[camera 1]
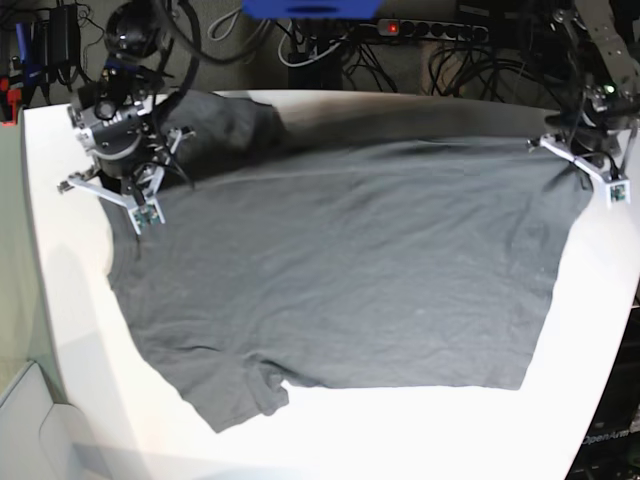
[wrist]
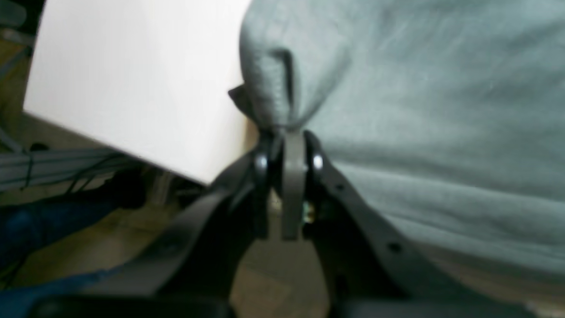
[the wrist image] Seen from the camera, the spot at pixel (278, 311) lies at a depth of 0.973 metres.
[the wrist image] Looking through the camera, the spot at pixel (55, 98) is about 0.223 metres away.
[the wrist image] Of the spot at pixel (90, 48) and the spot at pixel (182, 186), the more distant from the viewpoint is the spot at pixel (182, 186).
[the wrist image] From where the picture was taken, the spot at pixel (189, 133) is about 0.206 metres away.
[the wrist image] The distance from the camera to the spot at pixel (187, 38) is 0.201 metres.
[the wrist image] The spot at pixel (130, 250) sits 1.024 metres from the camera.
